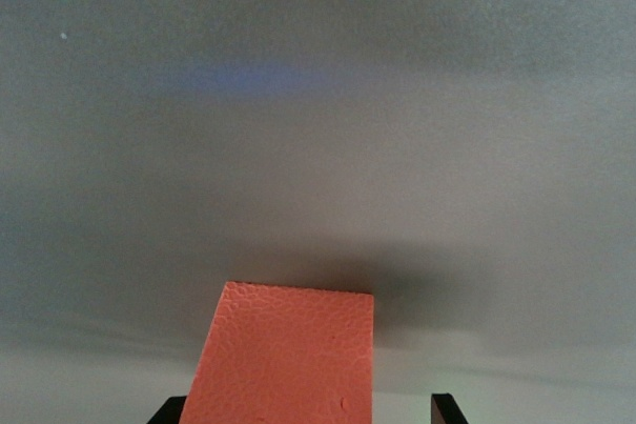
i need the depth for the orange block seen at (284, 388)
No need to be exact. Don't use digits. one hundred thirty-one millimetres
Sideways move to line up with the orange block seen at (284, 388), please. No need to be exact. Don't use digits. seven millimetres left
